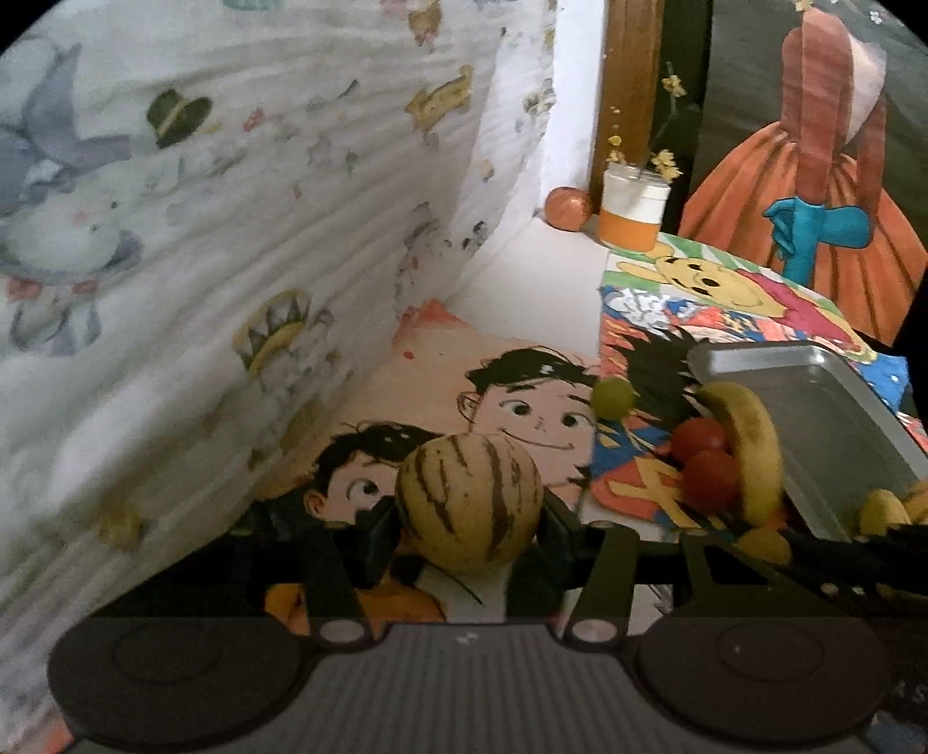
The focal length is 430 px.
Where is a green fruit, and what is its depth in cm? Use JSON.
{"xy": [613, 394], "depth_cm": 23.2}
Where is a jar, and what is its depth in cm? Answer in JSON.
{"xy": [636, 195], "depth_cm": 43.6}
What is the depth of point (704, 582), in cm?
6.9
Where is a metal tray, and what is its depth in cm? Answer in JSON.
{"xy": [823, 441], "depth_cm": 23.2}
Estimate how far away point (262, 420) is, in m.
0.132
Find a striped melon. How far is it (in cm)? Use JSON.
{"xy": [468, 493], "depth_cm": 12.3}
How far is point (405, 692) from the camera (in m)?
0.047
